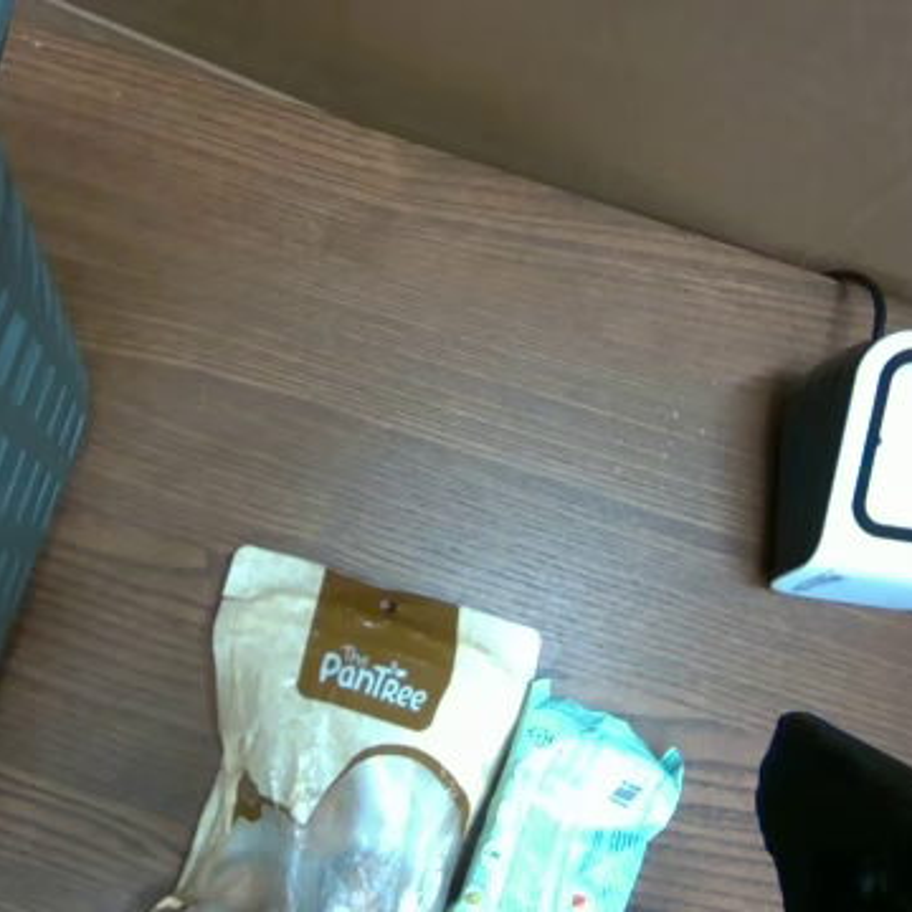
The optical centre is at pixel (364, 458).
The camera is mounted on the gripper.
camera frame is x right, y down, z forward. where is the teal pack, in cm?
Answer: [10.3, 15.3, 37.3]
Output the position of the Pantree pouch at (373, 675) minus the position of the fingertips, along camera axes x right, y down, z forward, in cm.
Answer: [0.6, 6.3, 27.3]
